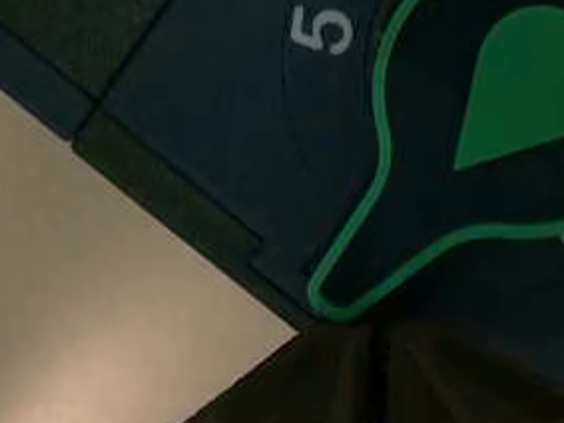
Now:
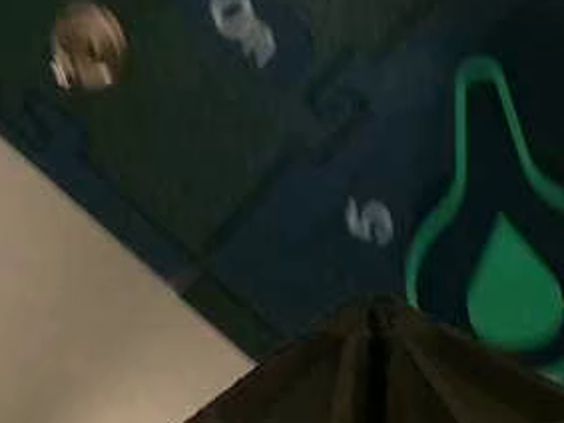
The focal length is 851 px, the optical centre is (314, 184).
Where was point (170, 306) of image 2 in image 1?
[109, 201]
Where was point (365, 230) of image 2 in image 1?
[314, 38]
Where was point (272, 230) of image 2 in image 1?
[190, 51]
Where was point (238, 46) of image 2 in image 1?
out of view
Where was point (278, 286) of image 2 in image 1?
[203, 129]
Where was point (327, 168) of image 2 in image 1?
out of view
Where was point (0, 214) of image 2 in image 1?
out of view
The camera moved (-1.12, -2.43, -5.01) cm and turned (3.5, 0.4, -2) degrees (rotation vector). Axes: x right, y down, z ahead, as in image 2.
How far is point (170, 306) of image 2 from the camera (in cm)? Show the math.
In image 1: (109, 201)
Lens distortion: small
With the camera's turn undone = (109, 201) rotated by (-3.5, -0.4, 2) degrees = (101, 246)
Disparity in x = 101 − 170 = -69 px
Pixels from centre = 101 − 314 = -213 px
Depth = (focal length × move right − pixels from centre × move ahead) / disparity = (851 × (-1.12) − (-213) × (-5.01)) / (-69) = (-953.12 − 1067.13) / (-69) = -2020.25 / (-69) = 29.3 cm
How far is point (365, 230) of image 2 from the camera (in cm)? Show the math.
In image 1: (314, 38)
Lens distortion: small
With the camera's turn undone = (314, 38) rotated by (-3.5, -0.4, 2) degrees = (312, 91)
Disparity in y = 91 − 230 = -139 px
Pixels from centre = 91 − 184 = -93 px
Depth = (focal length × move down − pixels from centre × move ahead) / disparity = (851 × (-2.43) − (-93) × (-5.01)) / (-139) = (-2067.93 − 465.93) / (-139) = -2533.86 / (-139) = 18.2 cm
